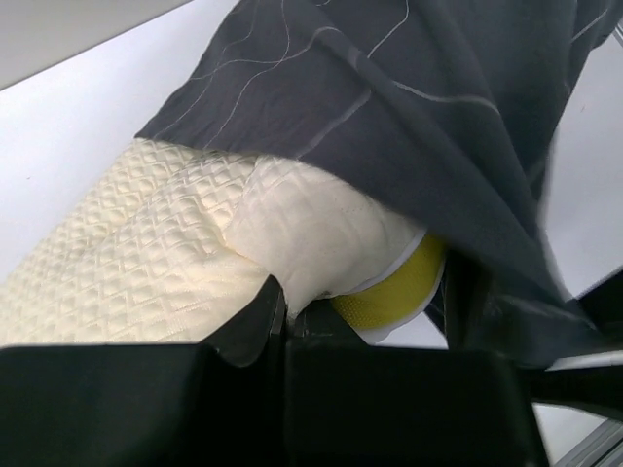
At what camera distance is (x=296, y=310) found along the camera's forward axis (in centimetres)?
9.8

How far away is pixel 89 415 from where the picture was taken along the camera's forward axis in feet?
0.094

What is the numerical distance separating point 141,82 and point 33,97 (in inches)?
4.53

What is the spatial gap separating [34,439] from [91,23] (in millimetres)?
497

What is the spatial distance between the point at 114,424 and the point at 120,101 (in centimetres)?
46.9

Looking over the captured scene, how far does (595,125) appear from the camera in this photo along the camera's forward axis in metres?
0.494

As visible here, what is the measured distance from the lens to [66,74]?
42.0cm

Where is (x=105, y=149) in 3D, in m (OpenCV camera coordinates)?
(-0.220, -0.096, 0.410)

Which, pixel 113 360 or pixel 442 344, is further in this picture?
pixel 442 344

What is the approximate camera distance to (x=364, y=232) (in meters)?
0.127

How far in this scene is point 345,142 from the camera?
136 mm

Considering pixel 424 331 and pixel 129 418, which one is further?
pixel 424 331

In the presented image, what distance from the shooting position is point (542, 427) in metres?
0.428

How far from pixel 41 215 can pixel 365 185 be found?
15.67 inches

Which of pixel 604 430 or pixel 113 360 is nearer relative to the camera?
pixel 113 360

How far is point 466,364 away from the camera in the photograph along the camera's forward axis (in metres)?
0.031

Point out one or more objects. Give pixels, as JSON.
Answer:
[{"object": "darker yellow side band", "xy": [394, 293]}, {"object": "pillow", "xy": [147, 253]}, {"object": "thin white strip", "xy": [408, 255]}, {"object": "pillowcase", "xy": [409, 108]}]

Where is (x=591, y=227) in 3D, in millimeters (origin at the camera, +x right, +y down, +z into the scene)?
(361, -13, 474)
